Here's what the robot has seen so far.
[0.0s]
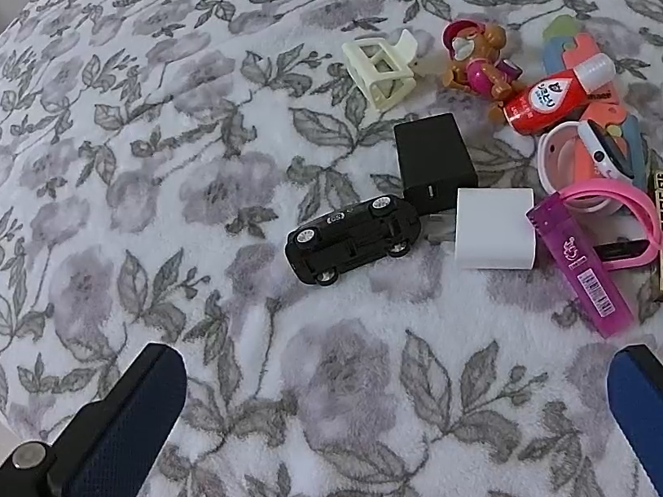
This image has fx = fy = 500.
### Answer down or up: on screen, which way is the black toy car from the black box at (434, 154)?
down

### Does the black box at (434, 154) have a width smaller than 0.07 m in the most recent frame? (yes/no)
yes

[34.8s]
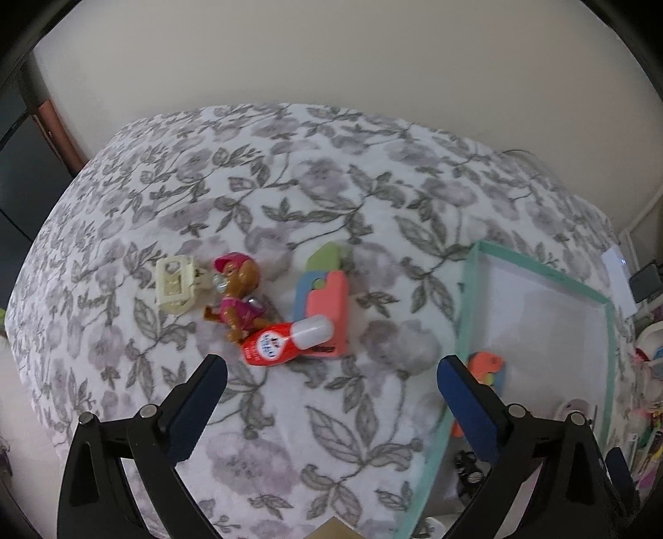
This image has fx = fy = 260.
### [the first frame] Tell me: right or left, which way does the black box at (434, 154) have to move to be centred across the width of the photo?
left

